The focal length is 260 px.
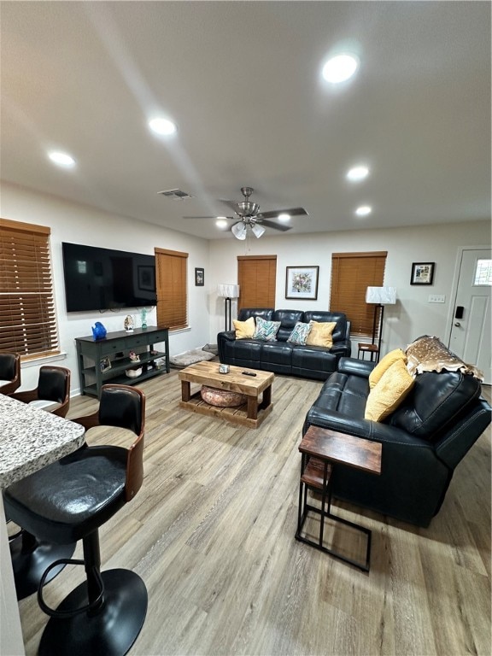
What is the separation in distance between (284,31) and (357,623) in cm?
259

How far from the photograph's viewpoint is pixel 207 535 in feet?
5.27

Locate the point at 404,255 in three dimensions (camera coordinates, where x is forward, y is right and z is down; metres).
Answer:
(4.56, 2.74, -1.25)

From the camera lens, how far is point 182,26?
42.6 inches

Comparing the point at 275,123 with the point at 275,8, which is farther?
the point at 275,123

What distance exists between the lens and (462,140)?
6.14 feet

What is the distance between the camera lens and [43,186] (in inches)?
113

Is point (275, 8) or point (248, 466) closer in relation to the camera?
point (275, 8)

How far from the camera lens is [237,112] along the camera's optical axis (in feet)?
5.28

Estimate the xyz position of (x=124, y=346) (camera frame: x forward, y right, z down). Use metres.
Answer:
(3.69, -1.71, 0.26)

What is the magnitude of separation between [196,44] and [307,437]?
204 cm

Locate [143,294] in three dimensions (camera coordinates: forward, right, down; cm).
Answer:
(443, -171, -57)

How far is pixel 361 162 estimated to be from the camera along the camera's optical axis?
7.28 ft

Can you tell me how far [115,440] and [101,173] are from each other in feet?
8.36

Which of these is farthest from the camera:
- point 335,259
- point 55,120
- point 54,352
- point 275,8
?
point 335,259

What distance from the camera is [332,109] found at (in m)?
1.56

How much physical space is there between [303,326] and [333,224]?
1.79 m

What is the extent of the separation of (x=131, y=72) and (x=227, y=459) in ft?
8.71

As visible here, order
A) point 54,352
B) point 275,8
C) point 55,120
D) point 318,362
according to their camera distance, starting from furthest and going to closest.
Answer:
point 318,362 > point 54,352 > point 55,120 > point 275,8

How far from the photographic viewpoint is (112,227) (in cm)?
389

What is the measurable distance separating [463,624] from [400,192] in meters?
3.38

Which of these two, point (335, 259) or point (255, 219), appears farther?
point (335, 259)

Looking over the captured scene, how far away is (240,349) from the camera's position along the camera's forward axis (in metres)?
4.78
